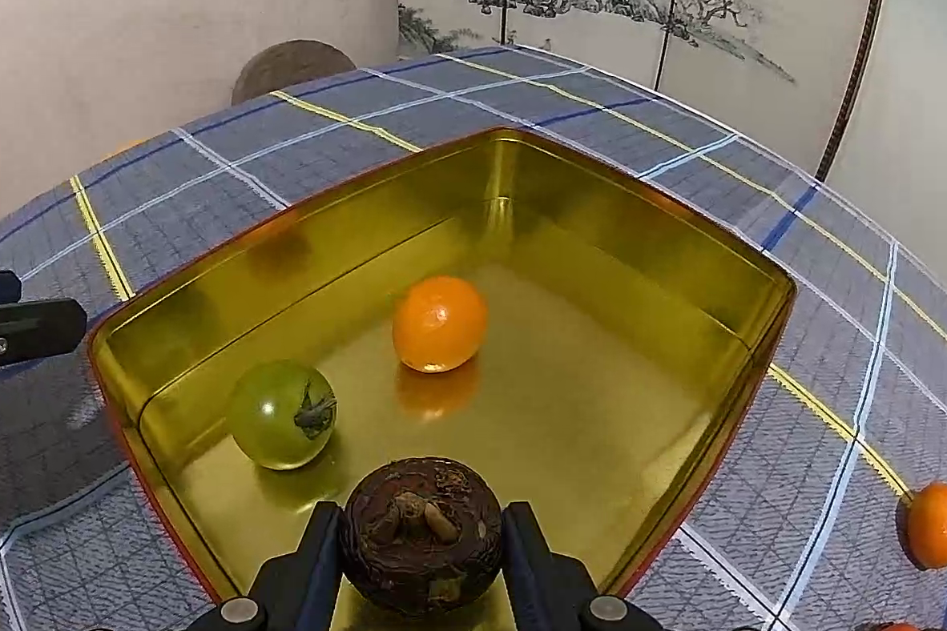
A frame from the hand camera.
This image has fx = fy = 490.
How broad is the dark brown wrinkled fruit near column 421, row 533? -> about 3.5 centimeters
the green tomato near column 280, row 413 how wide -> about 3.5 centimeters
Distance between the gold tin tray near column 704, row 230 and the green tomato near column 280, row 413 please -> about 19.4 centimeters
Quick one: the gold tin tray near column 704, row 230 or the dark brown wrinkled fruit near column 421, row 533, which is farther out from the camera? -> the gold tin tray
